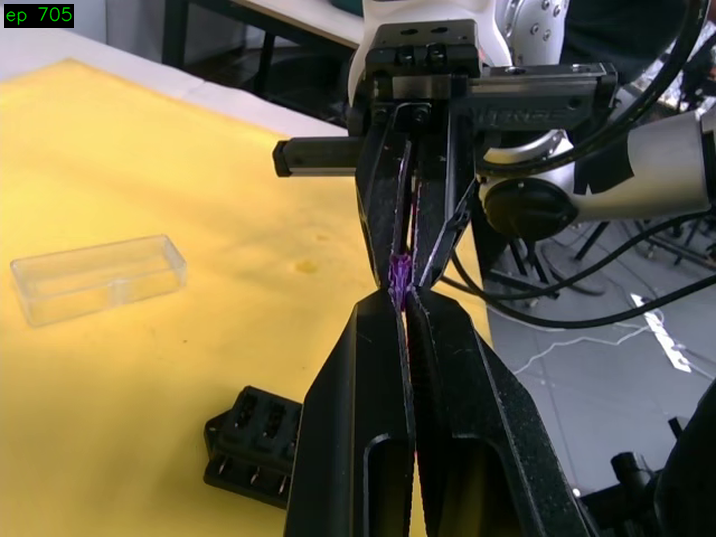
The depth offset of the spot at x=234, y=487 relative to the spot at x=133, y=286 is -0.08 m.
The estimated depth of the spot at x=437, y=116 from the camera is 0.14 m.
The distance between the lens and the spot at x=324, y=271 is 0.36 m.
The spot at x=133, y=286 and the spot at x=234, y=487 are 0.15 m apart.
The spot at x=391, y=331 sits 0.08 m from the camera.
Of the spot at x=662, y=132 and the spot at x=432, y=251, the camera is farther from the spot at x=662, y=132.
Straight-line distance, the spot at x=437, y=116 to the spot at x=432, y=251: 0.06 m.
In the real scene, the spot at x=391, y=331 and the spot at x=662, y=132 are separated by 0.29 m, point to point.
